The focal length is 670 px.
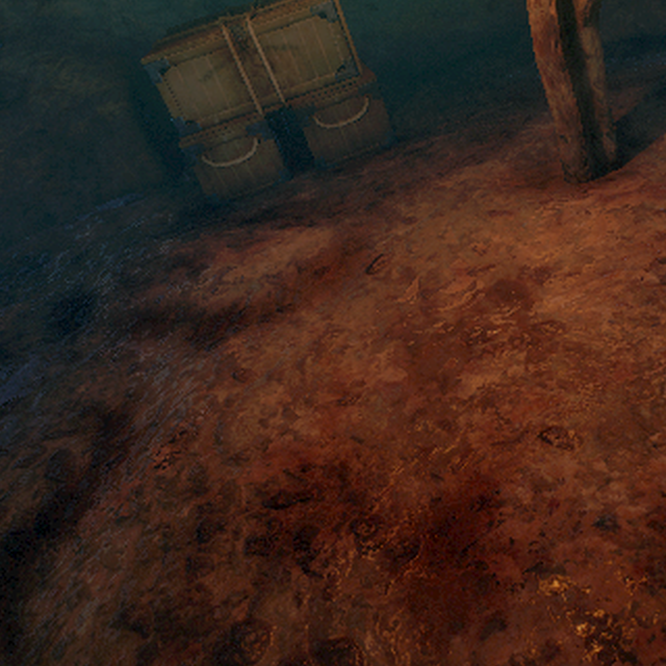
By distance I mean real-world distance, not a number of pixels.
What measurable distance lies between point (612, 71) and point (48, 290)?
258 inches

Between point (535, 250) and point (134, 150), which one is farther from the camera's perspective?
point (134, 150)

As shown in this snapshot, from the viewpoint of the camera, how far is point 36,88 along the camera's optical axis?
998 cm

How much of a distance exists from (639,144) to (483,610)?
4.41 m

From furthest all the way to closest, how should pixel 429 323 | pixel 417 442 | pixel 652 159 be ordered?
pixel 652 159 > pixel 429 323 > pixel 417 442

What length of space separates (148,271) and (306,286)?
6.46 feet

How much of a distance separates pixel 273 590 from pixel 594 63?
4.19 m

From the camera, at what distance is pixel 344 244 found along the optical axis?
5.86 metres

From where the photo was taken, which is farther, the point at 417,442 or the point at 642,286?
the point at 642,286

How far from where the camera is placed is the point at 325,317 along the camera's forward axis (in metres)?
4.88

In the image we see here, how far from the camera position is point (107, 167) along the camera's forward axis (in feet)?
31.8

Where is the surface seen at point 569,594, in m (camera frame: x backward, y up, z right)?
(-2.44, -0.99, 0.90)

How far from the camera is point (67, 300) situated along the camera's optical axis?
723cm

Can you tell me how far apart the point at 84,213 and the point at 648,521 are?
8638 millimetres

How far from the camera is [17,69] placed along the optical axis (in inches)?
394

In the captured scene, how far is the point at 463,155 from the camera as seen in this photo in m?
6.60

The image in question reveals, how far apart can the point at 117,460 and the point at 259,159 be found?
4.28m

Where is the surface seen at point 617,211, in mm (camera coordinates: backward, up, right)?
(-4441, 872, 2030)

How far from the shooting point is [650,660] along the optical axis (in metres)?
2.17

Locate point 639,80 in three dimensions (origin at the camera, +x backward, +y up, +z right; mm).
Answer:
(-6447, 2660, 3222)

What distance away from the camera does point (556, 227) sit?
15.2 ft

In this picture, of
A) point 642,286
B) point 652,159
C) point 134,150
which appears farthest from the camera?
point 134,150

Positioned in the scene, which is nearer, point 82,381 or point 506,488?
point 506,488
